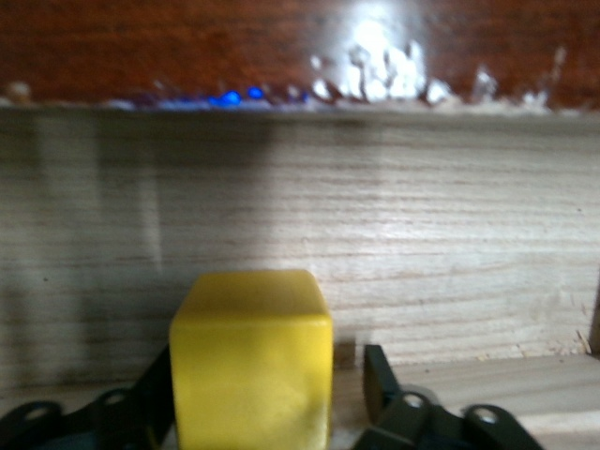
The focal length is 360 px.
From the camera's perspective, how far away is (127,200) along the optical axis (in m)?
0.146

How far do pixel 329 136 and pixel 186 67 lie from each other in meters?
0.100

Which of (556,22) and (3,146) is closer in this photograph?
(556,22)

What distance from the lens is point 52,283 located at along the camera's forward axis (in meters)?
0.148

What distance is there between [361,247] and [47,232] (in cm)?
13.0

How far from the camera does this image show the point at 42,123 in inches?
5.40

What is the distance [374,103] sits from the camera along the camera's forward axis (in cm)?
6.2

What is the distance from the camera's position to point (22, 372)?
153 mm

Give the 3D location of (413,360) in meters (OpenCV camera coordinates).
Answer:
(0.053, 0.064, 0.172)

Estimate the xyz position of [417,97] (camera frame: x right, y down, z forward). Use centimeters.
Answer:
(2.0, -2.2, 6.3)

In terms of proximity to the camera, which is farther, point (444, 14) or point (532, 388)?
point (532, 388)

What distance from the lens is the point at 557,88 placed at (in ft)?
0.219

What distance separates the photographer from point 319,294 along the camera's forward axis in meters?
0.129

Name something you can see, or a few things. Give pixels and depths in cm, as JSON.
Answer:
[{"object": "yellow block", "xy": [251, 361], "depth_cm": 11.0}]

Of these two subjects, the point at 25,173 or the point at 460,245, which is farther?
the point at 460,245

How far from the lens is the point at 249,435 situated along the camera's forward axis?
11.3 centimetres

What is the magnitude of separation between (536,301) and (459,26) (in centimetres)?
16.1
